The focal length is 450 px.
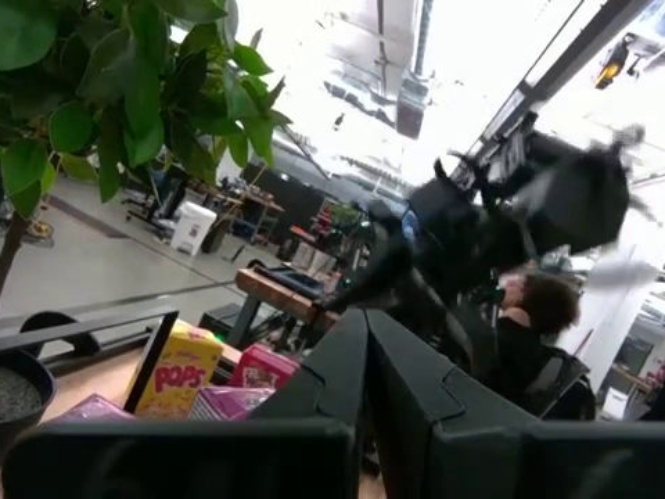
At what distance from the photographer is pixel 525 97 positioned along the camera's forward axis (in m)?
2.545

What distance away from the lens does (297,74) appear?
16.522 ft

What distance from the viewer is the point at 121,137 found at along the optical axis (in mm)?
234

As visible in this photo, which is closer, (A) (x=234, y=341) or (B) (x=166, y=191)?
(A) (x=234, y=341)

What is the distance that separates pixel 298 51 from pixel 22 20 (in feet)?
16.770

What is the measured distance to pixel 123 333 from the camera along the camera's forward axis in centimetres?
66.4

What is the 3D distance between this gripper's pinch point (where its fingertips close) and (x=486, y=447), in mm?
64

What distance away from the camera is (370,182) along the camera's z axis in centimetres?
498.8

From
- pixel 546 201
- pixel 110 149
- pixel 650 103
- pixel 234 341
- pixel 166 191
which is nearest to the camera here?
pixel 110 149

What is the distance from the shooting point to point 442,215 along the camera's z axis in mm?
343

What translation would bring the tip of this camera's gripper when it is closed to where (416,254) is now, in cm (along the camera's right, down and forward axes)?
(6.1, -1.6, 26.6)

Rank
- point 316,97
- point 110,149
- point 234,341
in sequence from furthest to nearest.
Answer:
point 316,97, point 234,341, point 110,149

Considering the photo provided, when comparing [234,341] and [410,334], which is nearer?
[410,334]

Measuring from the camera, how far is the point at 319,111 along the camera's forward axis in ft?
16.521

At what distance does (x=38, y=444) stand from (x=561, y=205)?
334mm

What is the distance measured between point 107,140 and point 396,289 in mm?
237

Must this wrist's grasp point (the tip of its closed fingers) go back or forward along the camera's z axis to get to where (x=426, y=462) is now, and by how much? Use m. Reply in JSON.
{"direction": "back", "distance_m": 0.047}

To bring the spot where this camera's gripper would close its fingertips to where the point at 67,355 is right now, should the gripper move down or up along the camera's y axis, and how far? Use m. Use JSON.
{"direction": "down", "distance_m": 0.113}

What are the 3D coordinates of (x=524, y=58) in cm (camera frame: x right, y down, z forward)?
(143.1, -142.0, 335.0)

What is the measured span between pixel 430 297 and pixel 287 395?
1.001 feet

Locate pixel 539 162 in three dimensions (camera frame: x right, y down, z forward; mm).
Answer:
(173, -72, 375)

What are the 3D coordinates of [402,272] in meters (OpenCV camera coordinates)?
(0.061, 0.020, 0.391)

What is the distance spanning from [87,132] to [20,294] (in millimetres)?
3032

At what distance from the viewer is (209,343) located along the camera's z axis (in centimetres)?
51.5

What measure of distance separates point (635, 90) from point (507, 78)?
3.296 feet

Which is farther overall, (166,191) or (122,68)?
(166,191)

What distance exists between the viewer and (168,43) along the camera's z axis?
240 mm
